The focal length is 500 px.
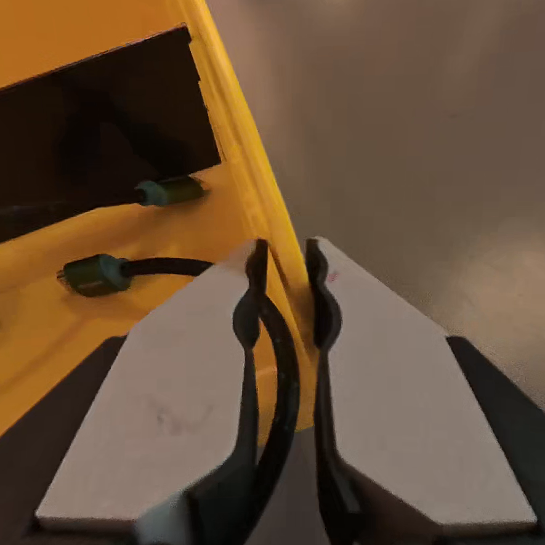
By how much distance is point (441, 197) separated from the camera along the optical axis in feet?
0.761

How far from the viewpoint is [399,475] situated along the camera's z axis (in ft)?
0.224

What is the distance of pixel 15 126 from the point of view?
0.210m

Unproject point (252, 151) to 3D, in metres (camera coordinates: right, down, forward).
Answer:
(-0.005, -0.033, 0.135)

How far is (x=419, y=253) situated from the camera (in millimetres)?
219

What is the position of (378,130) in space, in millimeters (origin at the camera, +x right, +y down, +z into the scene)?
(57, -75, 263)

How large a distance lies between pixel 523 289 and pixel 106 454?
0.596ft

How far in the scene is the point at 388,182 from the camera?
0.799ft

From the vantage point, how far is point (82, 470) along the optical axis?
0.231ft

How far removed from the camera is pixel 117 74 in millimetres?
205

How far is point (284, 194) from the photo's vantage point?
0.253m

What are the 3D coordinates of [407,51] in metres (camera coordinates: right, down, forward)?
(0.080, -0.128, 0.289)

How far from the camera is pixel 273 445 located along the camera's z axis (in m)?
0.114
